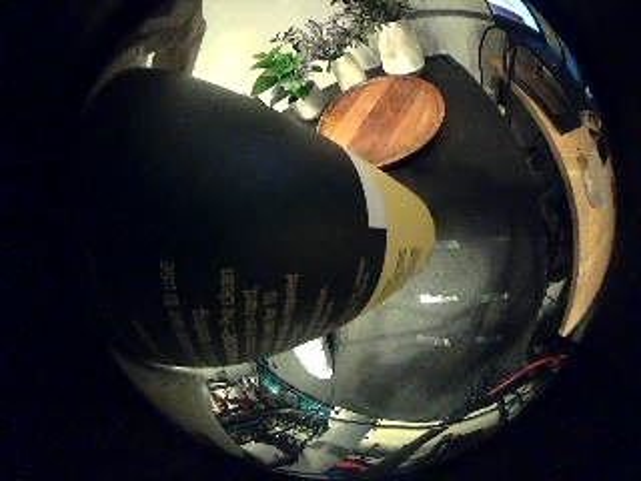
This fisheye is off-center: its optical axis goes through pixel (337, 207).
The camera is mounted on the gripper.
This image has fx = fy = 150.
For my depth test, please say which of the point at [417, 133] and the point at [323, 115] is the farther object.
Options: the point at [417, 133] | the point at [323, 115]
Answer: the point at [323, 115]
Need depth of the point at [429, 307] from the camera.
Options: 0.314m | 0.155m
Answer: 0.155m
I'd like the distance from the camera to the point at [387, 313].
Options: 0.087m | 0.178m
Answer: 0.178m
What's the range from the camera to the point at [447, 123]?
Options: 0.100m | 0.218m
Answer: 0.218m
How far into the scene is the point at [453, 253], counting from the camera?
Options: 0.795m | 0.276m | 0.469m | 0.163m
Answer: 0.163m
Give the depth of the point at [403, 137] relative to the camera.
Options: 0.311m | 0.148m | 0.215m | 0.102m
Answer: 0.215m
Tell me the distance between the point at [417, 133] and the point at [323, 115].
Options: 0.119m | 0.230m
Answer: 0.230m
